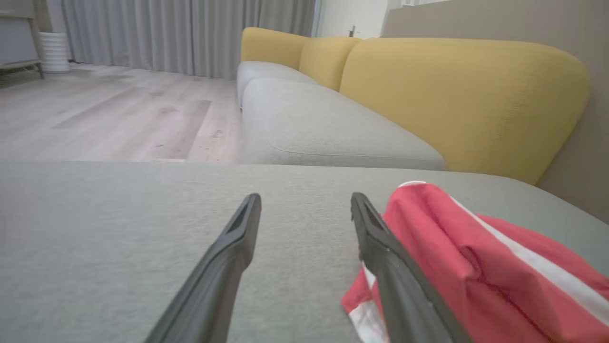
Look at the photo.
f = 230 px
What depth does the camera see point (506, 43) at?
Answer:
63 centimetres.
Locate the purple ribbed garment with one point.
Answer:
Not found.
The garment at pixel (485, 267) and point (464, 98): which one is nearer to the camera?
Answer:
The garment at pixel (485, 267).
